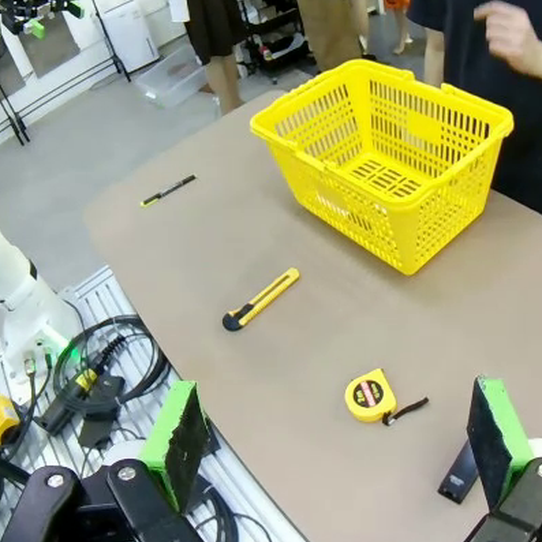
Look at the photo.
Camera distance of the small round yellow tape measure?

Roughly 0.600 m.

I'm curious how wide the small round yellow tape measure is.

Roughly 0.060 m.

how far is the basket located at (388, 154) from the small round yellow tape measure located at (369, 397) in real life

Roughly 0.491 m.

